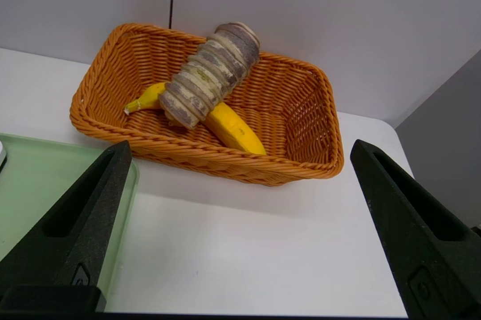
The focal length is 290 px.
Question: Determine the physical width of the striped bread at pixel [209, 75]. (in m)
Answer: Around 0.064 m across.

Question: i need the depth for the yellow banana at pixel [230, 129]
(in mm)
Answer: Approximately 363 mm.

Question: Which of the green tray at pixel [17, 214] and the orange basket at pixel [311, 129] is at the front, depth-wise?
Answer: The green tray is closer.

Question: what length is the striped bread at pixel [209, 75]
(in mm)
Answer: Looks like 154 mm.

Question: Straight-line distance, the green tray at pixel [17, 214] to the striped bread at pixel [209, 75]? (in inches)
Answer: About 10.1 in, straight-line.

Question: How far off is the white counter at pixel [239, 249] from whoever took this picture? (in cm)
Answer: Roughly 32.5 cm.

